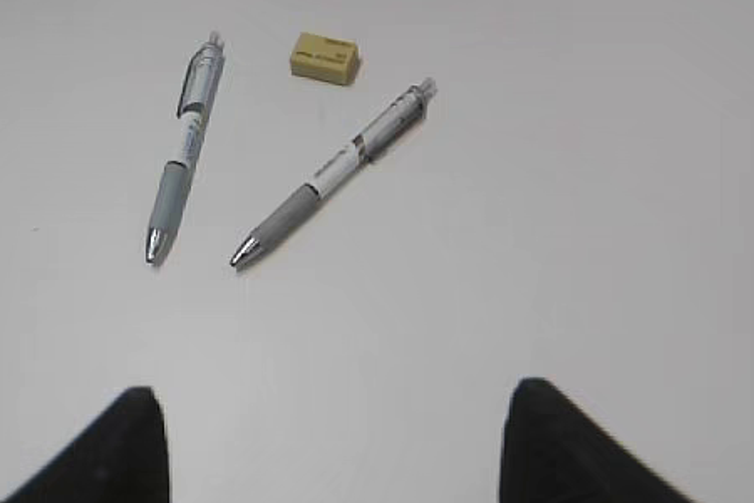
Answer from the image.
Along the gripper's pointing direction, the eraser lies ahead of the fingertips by 0.342 metres.
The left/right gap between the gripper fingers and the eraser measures 0.002 metres left.
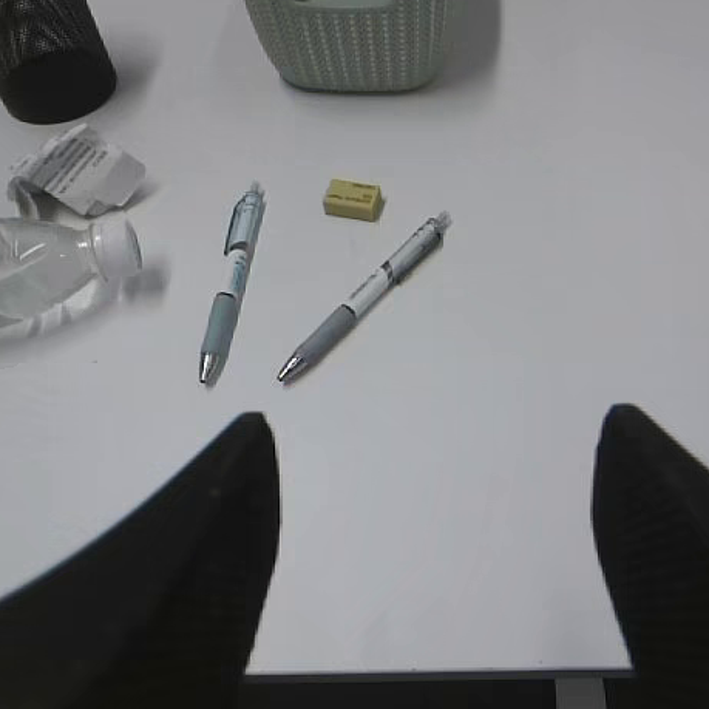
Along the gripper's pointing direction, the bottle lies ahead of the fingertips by 0.269 metres.
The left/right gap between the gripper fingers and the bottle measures 0.210 metres left.
